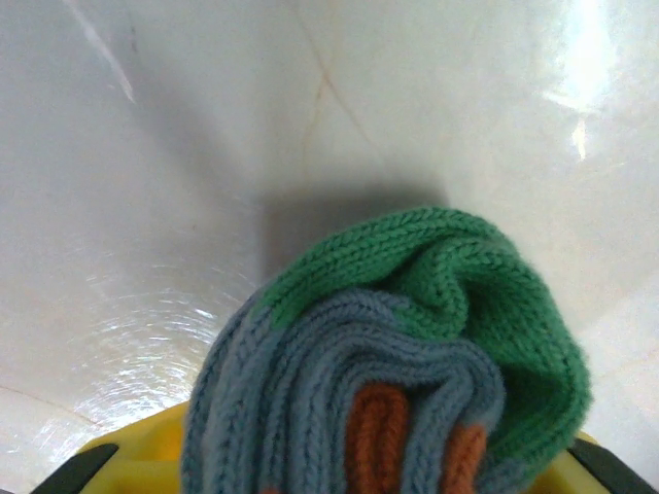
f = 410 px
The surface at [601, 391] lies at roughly 97 mm from the camera.
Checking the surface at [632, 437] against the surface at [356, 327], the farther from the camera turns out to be the surface at [632, 437].
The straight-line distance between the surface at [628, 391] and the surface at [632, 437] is 29 mm.
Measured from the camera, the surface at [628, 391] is 97 mm away.
